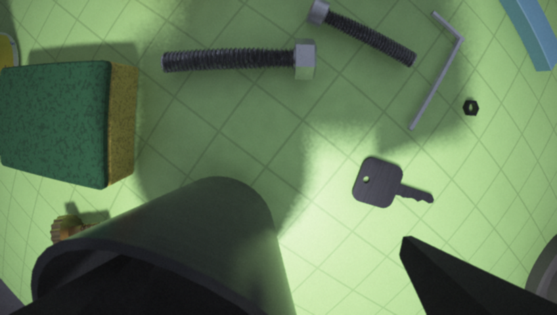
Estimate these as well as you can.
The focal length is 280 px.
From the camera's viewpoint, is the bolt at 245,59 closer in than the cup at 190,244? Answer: nope
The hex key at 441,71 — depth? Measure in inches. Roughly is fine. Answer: 5 in
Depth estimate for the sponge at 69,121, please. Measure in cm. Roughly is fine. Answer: 11 cm
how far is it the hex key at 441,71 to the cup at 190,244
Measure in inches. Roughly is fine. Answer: 6 in
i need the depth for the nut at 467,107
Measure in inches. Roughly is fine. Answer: 6 in
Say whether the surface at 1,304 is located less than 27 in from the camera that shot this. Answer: nope
